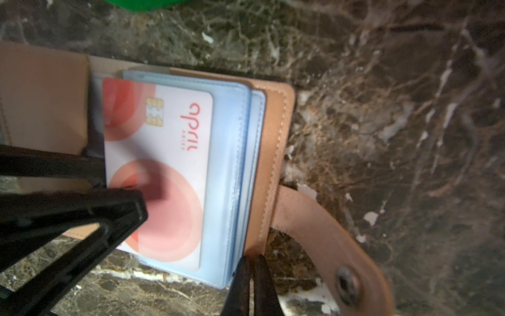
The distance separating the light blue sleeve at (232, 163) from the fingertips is 5.4 cm.
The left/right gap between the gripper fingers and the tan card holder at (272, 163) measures 1.0 cm to the right.
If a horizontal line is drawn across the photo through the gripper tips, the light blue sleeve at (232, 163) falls above it.
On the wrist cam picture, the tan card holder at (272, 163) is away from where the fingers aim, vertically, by 5.1 cm up.
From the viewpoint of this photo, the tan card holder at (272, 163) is 8.0 cm away.
